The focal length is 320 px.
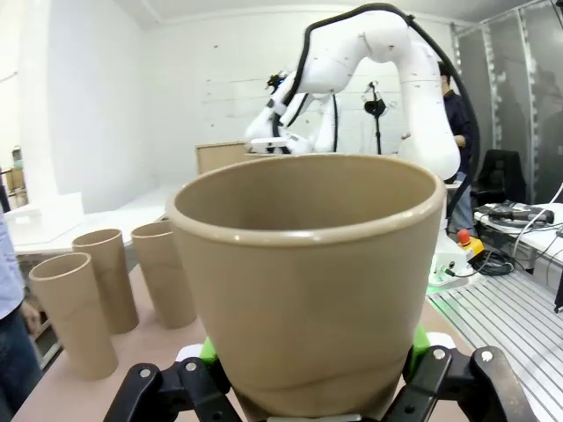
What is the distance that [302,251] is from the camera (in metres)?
0.06

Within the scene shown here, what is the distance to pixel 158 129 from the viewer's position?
316.8 centimetres

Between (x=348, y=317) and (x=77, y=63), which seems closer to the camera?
(x=348, y=317)

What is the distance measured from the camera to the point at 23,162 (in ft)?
5.18

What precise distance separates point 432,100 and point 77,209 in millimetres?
1476

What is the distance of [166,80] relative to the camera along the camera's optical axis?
305.3 cm

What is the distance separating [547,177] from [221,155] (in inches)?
112.91

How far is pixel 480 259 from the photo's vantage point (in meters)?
0.83

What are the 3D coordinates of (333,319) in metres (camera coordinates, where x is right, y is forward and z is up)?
(0.012, 0.068, -0.023)

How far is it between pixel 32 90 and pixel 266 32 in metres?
2.43

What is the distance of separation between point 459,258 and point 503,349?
1.127 feet

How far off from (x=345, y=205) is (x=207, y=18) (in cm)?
362.9

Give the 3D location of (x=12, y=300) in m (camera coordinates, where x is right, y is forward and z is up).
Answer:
(-0.565, 0.481, -0.176)

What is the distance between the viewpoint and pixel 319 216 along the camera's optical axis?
132mm

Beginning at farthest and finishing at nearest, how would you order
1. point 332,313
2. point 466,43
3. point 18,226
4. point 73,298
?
point 466,43
point 18,226
point 73,298
point 332,313

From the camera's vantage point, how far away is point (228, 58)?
3.08 m

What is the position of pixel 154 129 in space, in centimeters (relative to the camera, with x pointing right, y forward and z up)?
(-136.8, 316.1, 93.3)

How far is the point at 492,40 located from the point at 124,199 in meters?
4.03

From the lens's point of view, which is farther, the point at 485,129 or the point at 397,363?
the point at 485,129

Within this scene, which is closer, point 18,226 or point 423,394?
point 423,394

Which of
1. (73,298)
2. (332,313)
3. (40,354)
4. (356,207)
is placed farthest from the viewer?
(40,354)

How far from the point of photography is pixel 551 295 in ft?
2.02

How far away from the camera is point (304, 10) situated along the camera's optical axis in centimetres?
302.2
